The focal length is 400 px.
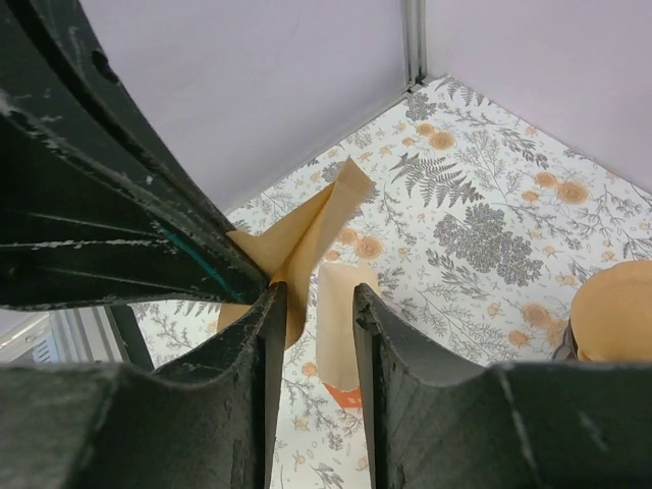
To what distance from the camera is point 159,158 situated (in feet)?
0.371

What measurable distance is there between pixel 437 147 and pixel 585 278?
0.302 metres

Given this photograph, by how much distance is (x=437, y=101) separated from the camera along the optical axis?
72.8 centimetres

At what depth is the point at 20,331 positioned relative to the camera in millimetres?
659

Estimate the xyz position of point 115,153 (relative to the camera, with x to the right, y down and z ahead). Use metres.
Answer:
(-0.053, -0.023, 0.100)

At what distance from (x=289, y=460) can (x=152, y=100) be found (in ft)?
1.683

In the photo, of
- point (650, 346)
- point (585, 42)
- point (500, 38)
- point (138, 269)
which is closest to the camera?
point (138, 269)

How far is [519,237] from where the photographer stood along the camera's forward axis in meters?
0.555

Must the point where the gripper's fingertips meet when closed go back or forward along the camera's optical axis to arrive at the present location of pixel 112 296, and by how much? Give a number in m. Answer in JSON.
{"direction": "back", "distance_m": 0.025}

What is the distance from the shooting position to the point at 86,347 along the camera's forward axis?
0.619 metres

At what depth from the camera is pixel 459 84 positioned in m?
0.739

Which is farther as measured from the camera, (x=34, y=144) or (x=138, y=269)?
(x=138, y=269)

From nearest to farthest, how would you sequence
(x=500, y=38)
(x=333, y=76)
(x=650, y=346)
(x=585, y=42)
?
1. (x=650, y=346)
2. (x=585, y=42)
3. (x=500, y=38)
4. (x=333, y=76)

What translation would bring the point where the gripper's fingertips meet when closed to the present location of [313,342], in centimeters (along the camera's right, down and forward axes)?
(-1.3, 11.4, 39.5)

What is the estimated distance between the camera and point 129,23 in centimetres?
48.6

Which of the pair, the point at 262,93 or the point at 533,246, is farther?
the point at 262,93

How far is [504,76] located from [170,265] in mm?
682

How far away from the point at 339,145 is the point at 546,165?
340 millimetres

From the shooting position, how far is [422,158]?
2.191 ft

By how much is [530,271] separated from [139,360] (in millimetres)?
571

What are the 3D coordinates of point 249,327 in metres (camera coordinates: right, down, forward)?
(-0.019, 0.020, 0.100)

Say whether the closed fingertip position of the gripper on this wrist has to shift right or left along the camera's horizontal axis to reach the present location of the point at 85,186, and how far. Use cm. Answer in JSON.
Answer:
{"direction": "left", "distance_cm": 6.1}

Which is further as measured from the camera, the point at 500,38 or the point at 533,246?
the point at 500,38

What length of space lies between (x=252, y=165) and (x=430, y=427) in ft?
2.368

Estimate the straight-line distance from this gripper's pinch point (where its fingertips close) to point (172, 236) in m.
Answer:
0.057

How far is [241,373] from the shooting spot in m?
0.074

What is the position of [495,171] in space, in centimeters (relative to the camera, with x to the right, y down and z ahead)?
(26.8, -11.6, 62.2)
